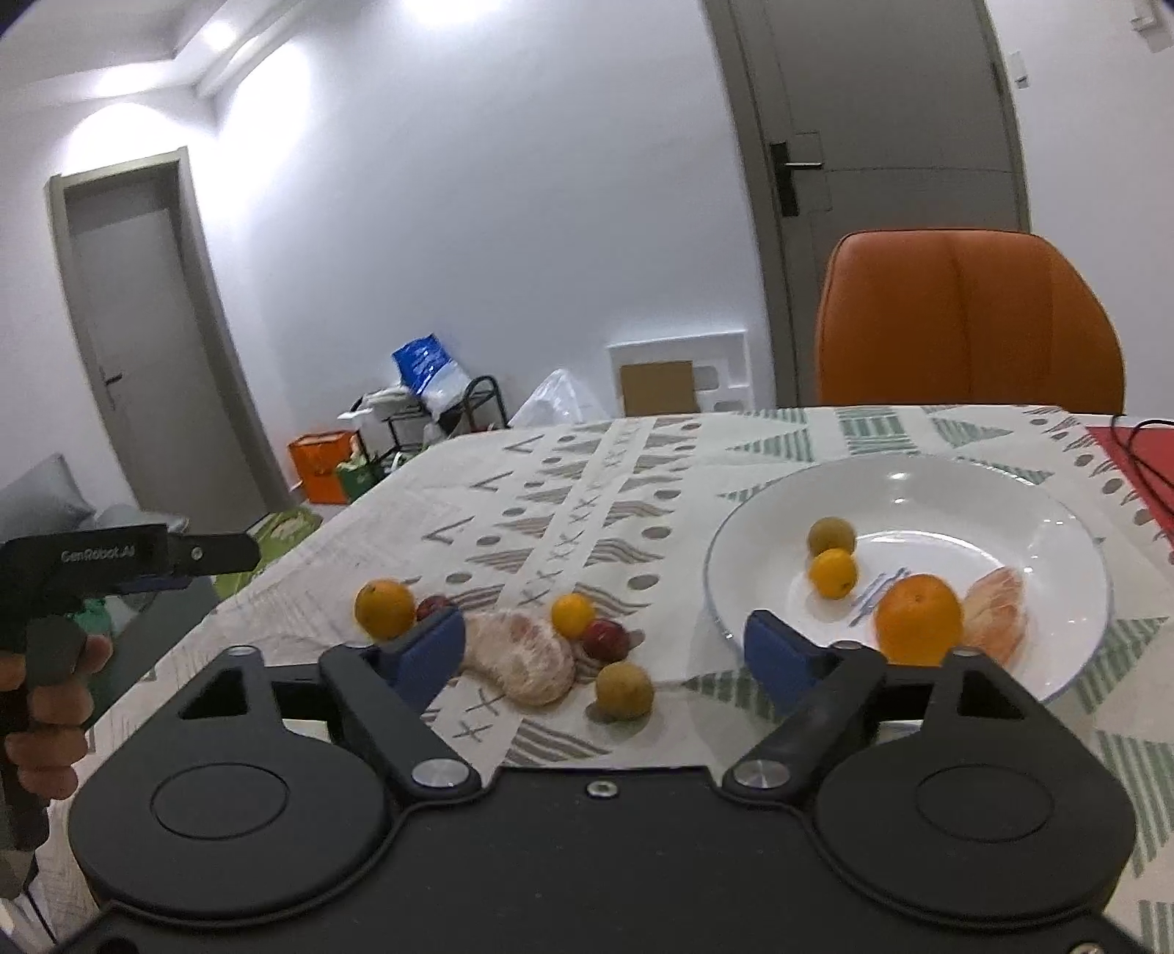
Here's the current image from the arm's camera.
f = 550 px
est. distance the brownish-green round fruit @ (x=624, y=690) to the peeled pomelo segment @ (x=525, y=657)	6.0 centimetres
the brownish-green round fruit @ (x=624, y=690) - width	2.5 centimetres
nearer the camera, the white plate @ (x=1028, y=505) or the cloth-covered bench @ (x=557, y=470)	The white plate
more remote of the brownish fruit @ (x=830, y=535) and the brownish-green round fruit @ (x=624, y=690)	The brownish fruit
